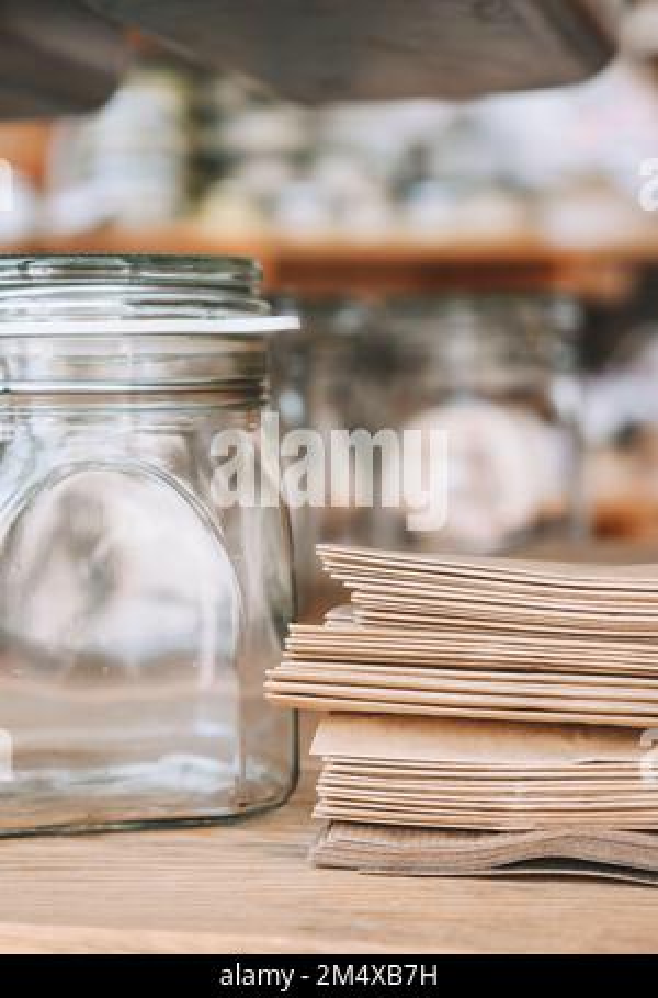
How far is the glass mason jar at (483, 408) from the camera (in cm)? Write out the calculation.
Edge pixels: (485, 297), (485, 554)
Real span: about 14.4 cm
Apparent span = 554 - 297 = 257 px
Focal length: about 2760 px
Depth = focal length * real span / apparent span = 2760 * 14.4 / 257 = 154.6 cm
